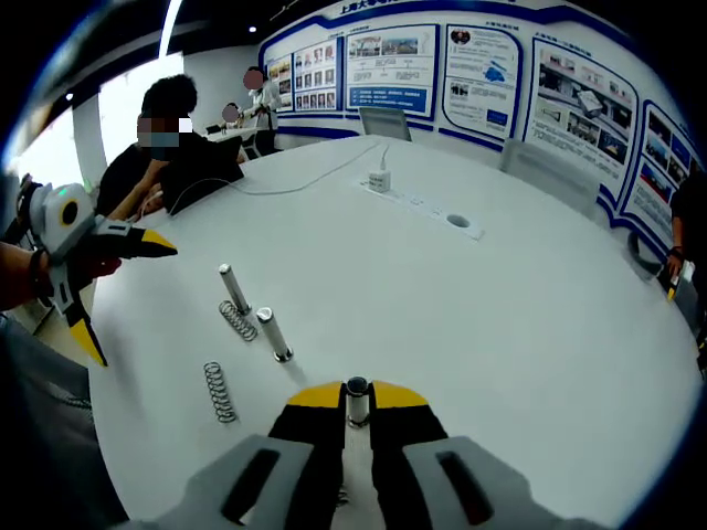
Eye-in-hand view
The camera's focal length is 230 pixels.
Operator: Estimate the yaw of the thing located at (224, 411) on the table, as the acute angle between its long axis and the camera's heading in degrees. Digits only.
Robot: 33
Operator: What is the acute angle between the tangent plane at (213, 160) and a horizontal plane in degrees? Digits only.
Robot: 69
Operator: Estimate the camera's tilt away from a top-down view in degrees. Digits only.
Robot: 50
